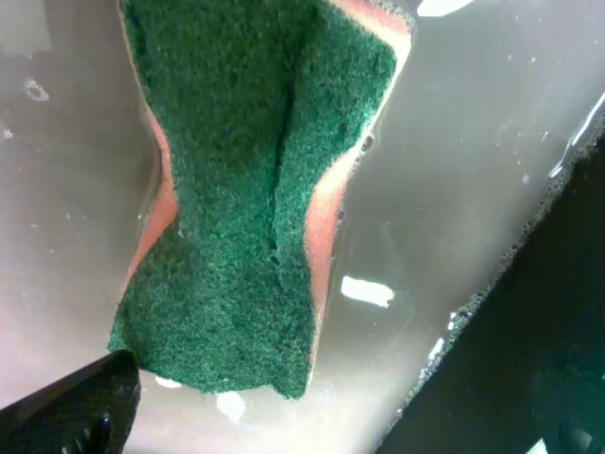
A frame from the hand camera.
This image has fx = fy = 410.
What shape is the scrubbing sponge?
It is roughly an hourglass, narrower in the middle and wider towards the ends.
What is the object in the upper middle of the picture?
It is a sponge with a green scouring side and a pinkish-orange body.
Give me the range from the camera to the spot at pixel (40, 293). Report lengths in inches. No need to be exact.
5
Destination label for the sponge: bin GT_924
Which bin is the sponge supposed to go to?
The sponge should go to bin GT_924.
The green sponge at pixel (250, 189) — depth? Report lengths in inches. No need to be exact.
3
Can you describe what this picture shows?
A green and pinkish-orange scrubbing sponge lies on a wet, shiny greyish surface with small bubbles, with a dark area to the right and a black gripper tip at the lower left.
